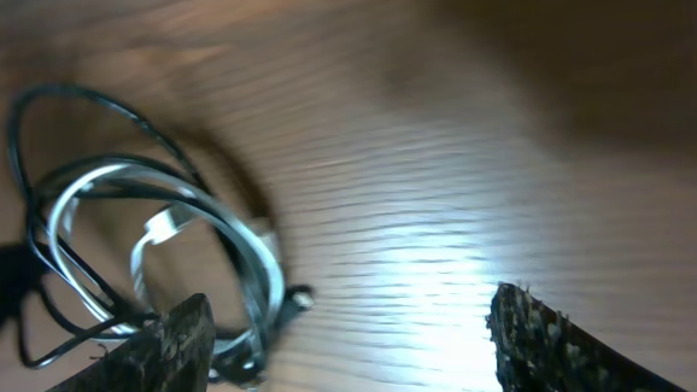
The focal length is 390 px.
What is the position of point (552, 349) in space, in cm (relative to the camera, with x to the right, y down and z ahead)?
(3.9, 2.9, 7.5)

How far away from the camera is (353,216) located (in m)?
0.168

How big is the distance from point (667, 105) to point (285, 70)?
13.1 cm

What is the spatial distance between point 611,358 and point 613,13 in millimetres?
103

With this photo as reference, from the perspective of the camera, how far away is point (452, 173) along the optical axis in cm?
14.7

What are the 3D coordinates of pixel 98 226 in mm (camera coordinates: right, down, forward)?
(-152, 18, 233)

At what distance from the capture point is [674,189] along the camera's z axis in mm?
123

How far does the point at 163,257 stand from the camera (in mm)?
220

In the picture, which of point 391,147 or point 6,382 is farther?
point 6,382

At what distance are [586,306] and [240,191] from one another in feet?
0.495

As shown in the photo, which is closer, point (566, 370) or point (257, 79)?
point (566, 370)

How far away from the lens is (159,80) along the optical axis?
0.606ft

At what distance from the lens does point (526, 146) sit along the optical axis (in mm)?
135

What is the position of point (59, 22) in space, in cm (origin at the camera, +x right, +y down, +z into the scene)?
(-15.0, -9.0, 19.7)

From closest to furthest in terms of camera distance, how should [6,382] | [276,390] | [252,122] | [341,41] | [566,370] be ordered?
[566,370], [341,41], [252,122], [276,390], [6,382]

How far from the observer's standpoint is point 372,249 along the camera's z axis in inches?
6.67

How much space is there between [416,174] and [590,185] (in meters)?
0.059

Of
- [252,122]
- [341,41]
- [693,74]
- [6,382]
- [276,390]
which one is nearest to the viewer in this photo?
[693,74]

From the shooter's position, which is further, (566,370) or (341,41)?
(341,41)

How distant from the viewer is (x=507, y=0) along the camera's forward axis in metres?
0.124

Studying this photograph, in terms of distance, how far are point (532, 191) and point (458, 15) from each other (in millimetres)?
66

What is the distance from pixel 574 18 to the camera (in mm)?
119

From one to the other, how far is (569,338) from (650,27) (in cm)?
9.8
